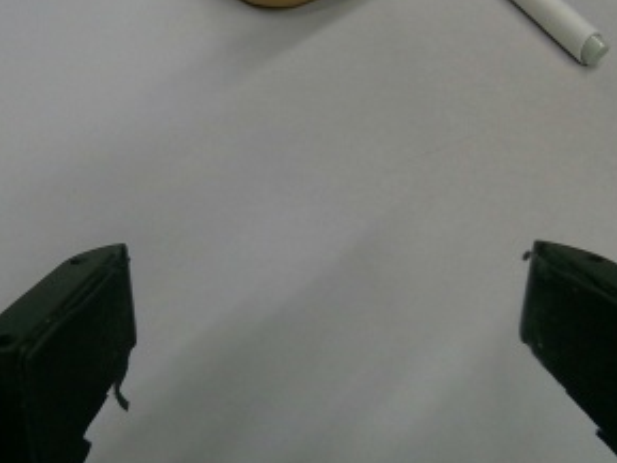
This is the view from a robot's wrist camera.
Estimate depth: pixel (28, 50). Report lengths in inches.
7.2 in.
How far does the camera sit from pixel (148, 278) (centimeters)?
14.2 cm.
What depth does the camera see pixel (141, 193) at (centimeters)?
15.7 cm.
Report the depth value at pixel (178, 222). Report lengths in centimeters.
15.2 cm.
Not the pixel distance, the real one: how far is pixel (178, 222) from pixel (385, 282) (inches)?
2.8 in.
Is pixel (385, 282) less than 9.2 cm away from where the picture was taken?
No.
